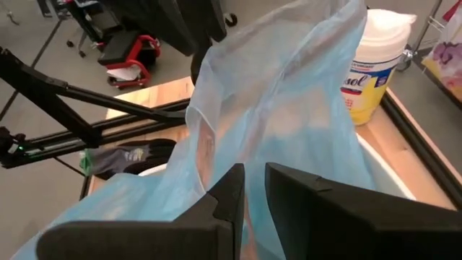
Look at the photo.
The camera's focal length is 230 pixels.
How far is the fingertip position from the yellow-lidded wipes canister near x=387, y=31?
The gap from the gripper tips to the yellow-lidded wipes canister near x=387, y=31 is around 39.3 cm.
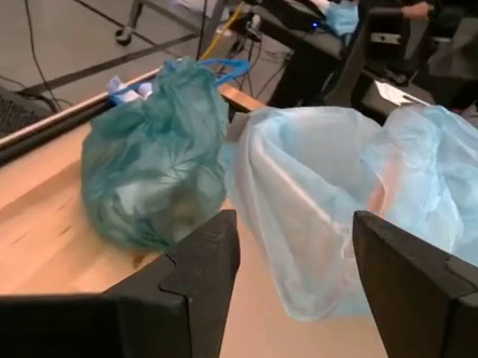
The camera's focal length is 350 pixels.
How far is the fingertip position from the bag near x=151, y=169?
The gap from the gripper tips to the bag near x=151, y=169 is around 30.4 cm.
